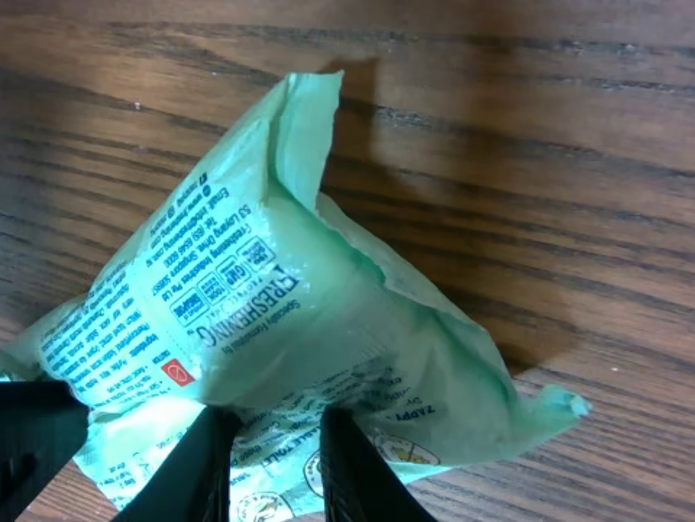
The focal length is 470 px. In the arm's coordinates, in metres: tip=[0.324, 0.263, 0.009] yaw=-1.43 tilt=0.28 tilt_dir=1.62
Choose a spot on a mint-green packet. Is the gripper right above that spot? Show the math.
Mint-green packet: pixel (255, 311)
Spot straight below the gripper: (287, 431)
Offset right in the image: about -0.001 m
Offset up in the image: about 0.033 m
Image right, in the arm's axes = (cos(yaw), sin(yaw)) = (cos(-1.43), sin(-1.43)) = (0.140, -0.990)
Image up, in the arm's axes = (-sin(yaw), cos(yaw)) = (0.990, 0.140)
Move = offset right * image right + offset up * image up = -0.001 * (0.140, -0.990) + 0.033 * (0.990, 0.140) = (0.033, 0.006) m
Target = tip + move = (0.324, 0.263) + (0.033, 0.006) = (0.357, 0.269) m
Distance to move = sqrt(0.033^2 + 0.006^2) = 0.034 m
Lined up (within 0.02 m)? 0.034 >= 0.02, so no
